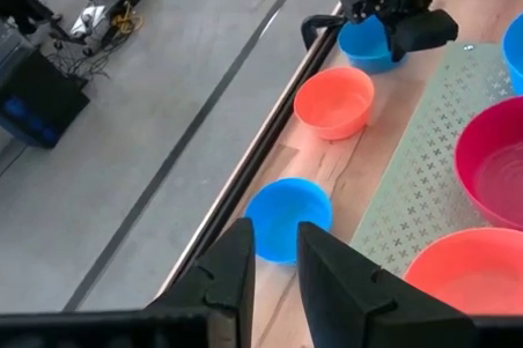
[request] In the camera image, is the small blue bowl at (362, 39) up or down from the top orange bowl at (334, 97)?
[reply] up
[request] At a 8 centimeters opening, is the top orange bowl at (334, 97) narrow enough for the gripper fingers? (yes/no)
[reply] no
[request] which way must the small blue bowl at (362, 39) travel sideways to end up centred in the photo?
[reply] left
